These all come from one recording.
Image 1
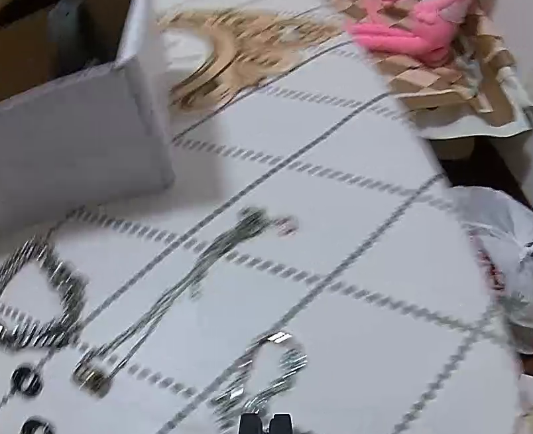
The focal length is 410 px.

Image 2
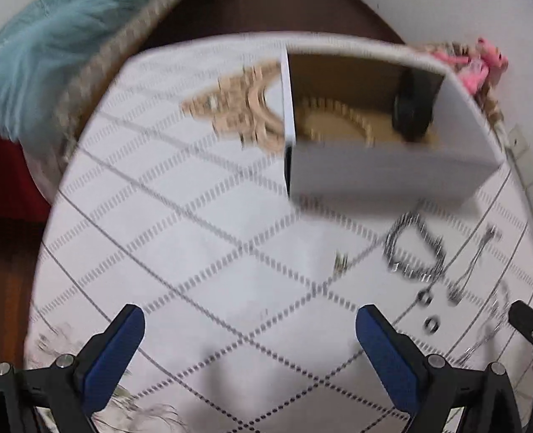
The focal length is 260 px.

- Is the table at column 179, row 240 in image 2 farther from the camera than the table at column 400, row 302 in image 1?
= yes
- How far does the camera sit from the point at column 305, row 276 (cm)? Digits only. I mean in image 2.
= 18.2
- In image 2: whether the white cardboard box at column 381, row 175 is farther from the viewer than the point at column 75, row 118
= no
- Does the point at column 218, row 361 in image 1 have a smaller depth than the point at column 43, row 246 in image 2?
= yes
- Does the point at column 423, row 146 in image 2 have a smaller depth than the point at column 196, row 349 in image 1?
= no
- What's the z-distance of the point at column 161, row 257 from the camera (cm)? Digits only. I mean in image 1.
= 16.9
